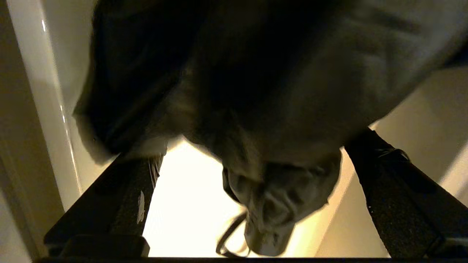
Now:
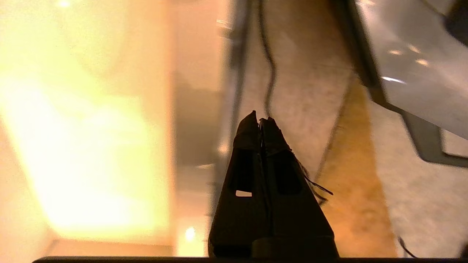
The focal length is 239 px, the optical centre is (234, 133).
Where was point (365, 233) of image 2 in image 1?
out of view
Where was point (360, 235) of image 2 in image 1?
out of view
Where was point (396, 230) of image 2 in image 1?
out of view
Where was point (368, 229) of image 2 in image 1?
out of view
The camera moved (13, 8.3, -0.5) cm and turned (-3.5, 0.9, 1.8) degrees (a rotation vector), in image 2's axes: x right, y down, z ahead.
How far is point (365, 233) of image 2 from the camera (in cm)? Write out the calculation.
Match in image 1: out of view, so can't triangulate
Depth by eye: about 74.8 cm
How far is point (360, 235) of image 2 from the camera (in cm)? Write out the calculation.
Match in image 1: out of view, so can't triangulate
Depth by eye: about 75.3 cm
